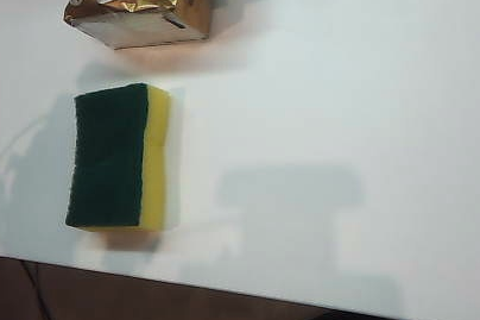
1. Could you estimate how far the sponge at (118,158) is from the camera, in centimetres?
38.5
